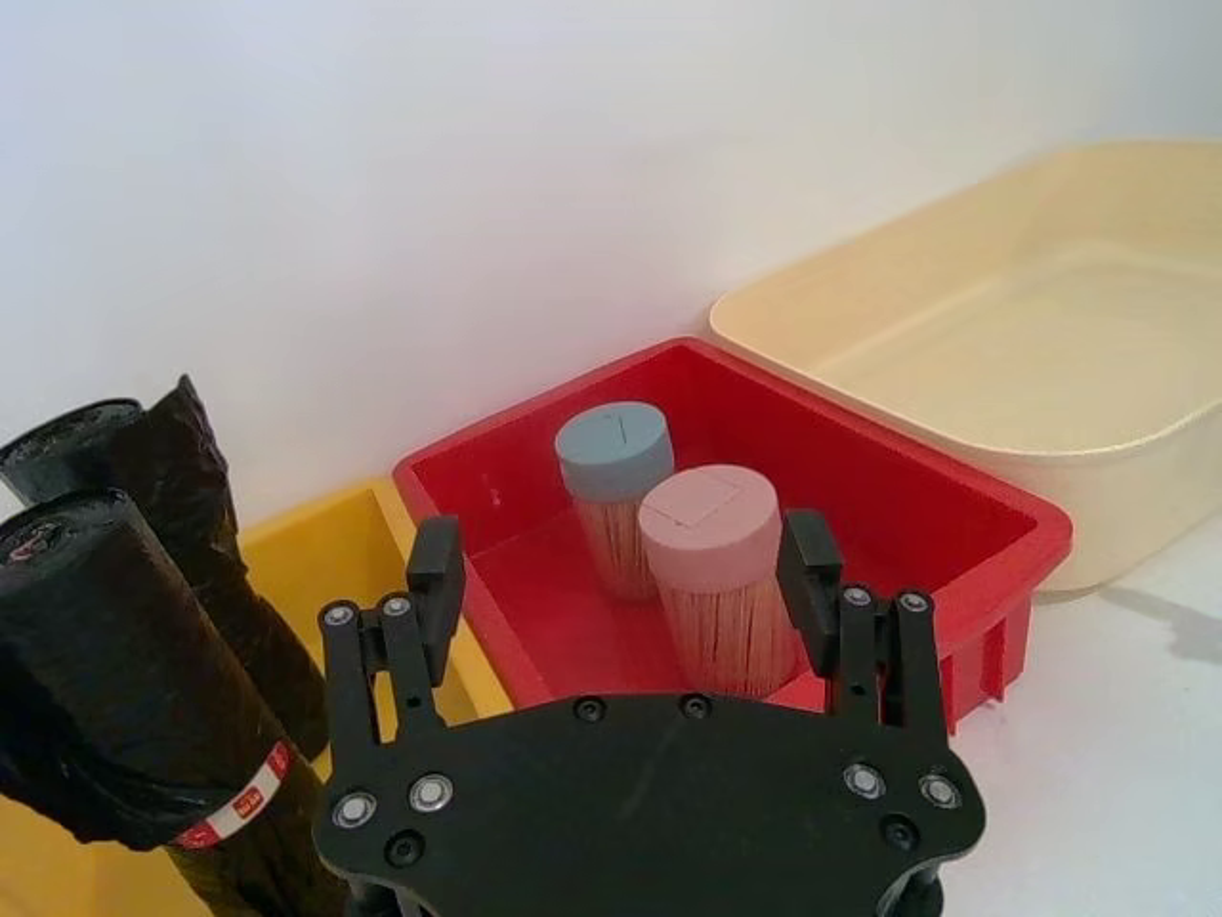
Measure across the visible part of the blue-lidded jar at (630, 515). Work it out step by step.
Actual size ≈ 8.9 cm
Edge pixels: (603, 406), (651, 597)
Size in the image = √((651 - 603)² + (597 - 406)²) = 197 px
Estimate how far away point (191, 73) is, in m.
0.291
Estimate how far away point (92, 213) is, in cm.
29.3
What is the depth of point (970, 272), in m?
0.507
